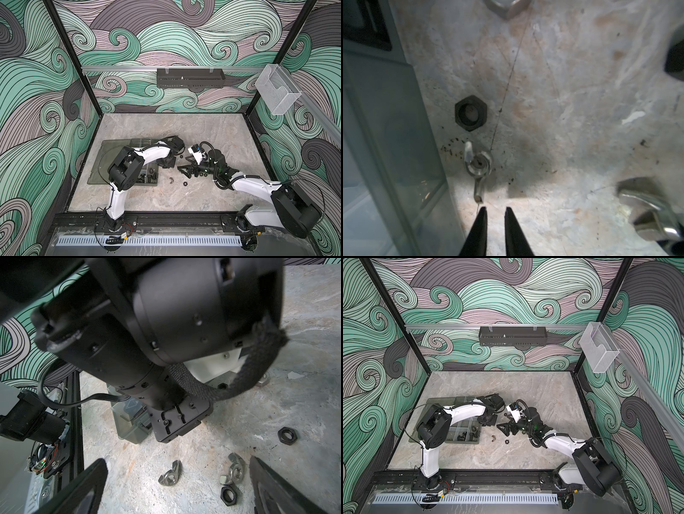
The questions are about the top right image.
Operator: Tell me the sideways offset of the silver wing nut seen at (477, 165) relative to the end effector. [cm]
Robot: left 1.2
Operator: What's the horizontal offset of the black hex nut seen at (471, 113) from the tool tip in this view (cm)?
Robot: left 1.4
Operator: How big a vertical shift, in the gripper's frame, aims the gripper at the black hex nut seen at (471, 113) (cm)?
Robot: up 5.7
